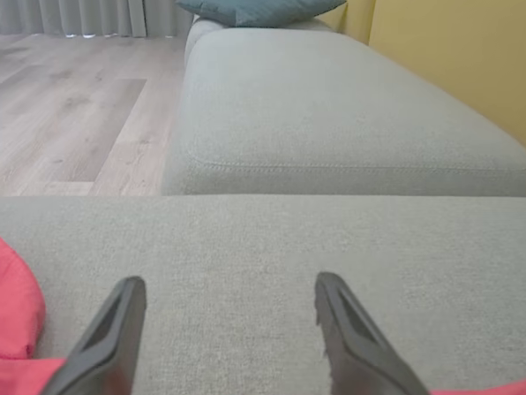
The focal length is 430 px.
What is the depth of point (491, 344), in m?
0.250
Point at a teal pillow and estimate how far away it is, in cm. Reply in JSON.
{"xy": [258, 3], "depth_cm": 149.7}
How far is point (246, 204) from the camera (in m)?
0.419
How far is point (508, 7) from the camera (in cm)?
76.1
